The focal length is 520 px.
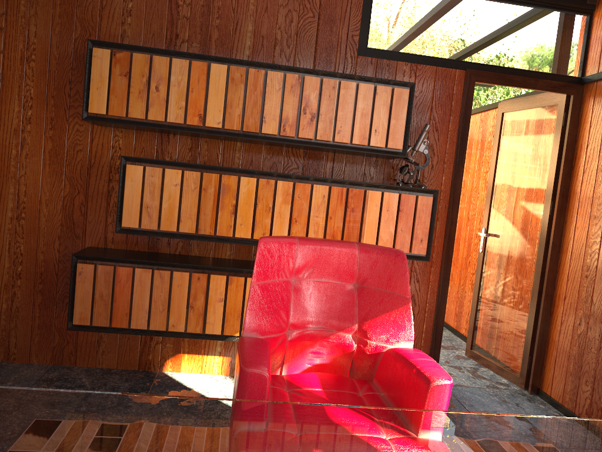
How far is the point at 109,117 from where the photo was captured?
2576mm

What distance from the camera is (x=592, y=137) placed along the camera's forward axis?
3.02 metres

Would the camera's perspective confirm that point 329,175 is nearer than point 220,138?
No

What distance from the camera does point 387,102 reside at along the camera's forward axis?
106 inches

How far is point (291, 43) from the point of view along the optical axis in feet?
9.60

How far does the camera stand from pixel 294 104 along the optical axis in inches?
104

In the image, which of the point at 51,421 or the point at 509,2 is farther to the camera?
the point at 509,2

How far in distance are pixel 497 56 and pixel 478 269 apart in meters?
1.56

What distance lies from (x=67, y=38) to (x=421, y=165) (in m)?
2.08

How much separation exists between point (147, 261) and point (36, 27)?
139cm

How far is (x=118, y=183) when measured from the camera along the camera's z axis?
2.89m

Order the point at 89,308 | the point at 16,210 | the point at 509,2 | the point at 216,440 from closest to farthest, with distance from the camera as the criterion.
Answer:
the point at 216,440 → the point at 89,308 → the point at 16,210 → the point at 509,2

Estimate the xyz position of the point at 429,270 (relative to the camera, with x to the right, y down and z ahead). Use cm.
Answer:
(77, 27, 314)

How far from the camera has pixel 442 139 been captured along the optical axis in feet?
10.1

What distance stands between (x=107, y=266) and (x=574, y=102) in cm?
283

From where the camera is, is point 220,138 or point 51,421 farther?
point 220,138

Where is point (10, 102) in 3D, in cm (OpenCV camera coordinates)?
(-155, -66, 279)

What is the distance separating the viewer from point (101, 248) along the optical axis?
2.87 metres

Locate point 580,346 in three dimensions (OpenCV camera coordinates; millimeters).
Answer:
(1580, 680, 2947)

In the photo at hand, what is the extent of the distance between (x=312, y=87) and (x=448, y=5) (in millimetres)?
1058

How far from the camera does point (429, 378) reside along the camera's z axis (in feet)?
4.83

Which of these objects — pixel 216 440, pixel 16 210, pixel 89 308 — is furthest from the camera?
pixel 16 210

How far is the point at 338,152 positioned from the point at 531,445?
198 cm
